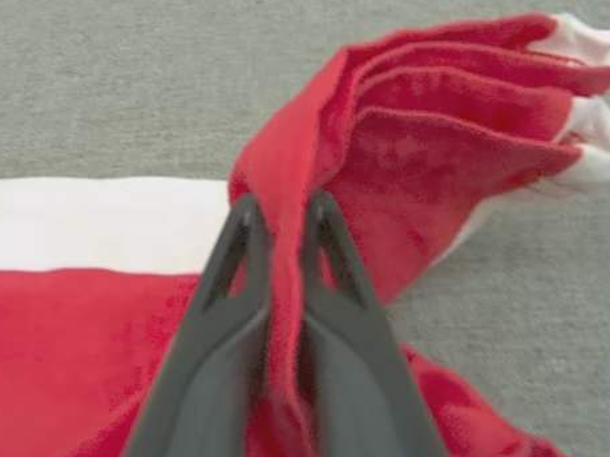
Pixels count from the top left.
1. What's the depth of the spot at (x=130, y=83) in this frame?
23.5 centimetres.
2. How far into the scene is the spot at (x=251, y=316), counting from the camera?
8.1 centimetres.
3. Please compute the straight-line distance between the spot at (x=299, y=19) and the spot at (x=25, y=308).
14.1 centimetres.
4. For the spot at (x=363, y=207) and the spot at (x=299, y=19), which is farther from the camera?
The spot at (x=299, y=19).
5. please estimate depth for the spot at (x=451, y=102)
13.0 centimetres.
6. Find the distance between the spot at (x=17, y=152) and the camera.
22.5 centimetres.
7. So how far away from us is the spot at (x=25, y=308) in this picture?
17.7 centimetres.
